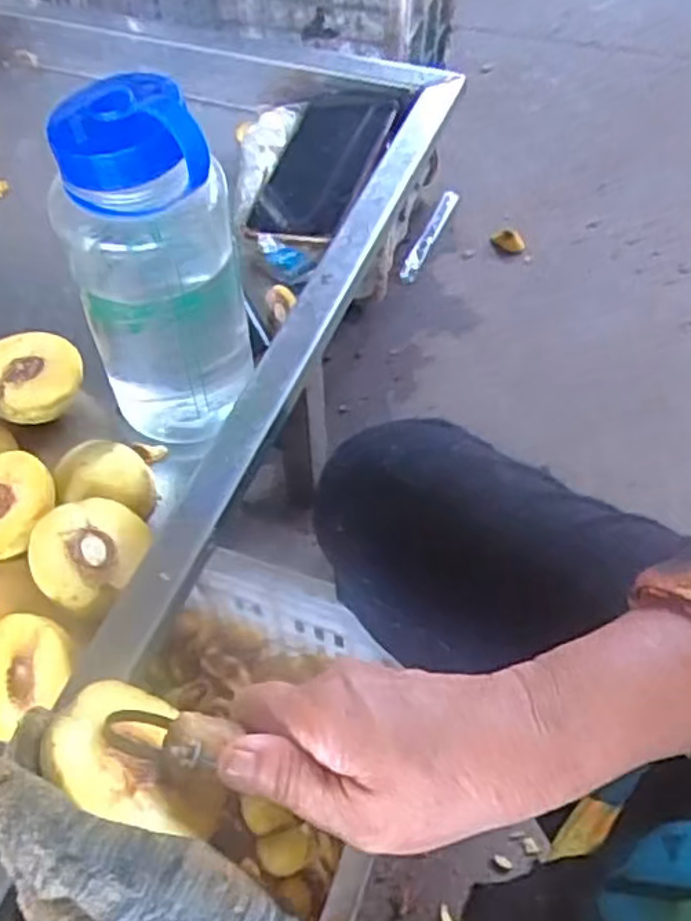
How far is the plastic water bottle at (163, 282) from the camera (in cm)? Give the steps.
Edge pixels: (94, 81), (218, 431)
Actual size ~ 20.4 cm
Apparent size = sqrt((218 - 94)**2 + (431 - 81)**2) = 371 px
Focal length ~ 810 px
Depth = focal length * actual size / apparent size = 810 * 20.4 / 371 = 44.5 cm
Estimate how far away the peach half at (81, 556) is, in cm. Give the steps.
Edge pixels: (26, 551), (147, 550)
Actual size ~ 6.8 cm
Apparent size = sqrt((147 - 26)**2 + (551 - 550)**2) = 121 px
Depth = focal length * actual size / apparent size = 810 * 6.8 / 121 = 45.5 cm
